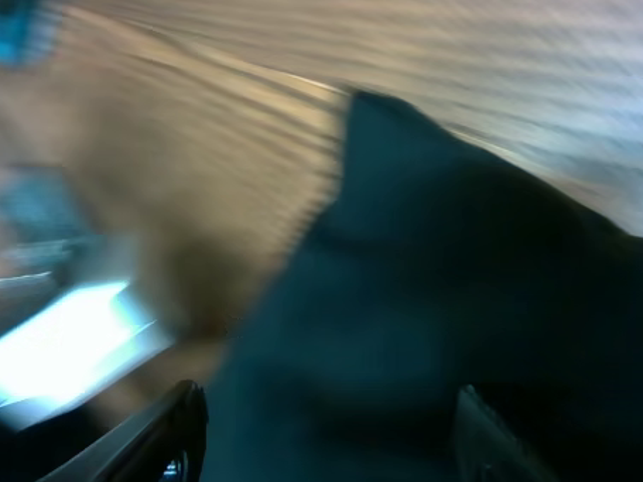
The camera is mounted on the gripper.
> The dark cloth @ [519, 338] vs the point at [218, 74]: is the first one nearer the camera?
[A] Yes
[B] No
A
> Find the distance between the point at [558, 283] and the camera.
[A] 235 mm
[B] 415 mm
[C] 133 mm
C
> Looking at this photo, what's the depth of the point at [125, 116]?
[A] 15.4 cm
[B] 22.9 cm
B
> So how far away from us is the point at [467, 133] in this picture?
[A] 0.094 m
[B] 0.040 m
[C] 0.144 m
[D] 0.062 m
C
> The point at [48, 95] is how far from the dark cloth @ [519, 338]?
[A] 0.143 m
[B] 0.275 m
B
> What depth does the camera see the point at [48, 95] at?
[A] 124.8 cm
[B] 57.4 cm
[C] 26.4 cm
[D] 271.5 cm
C
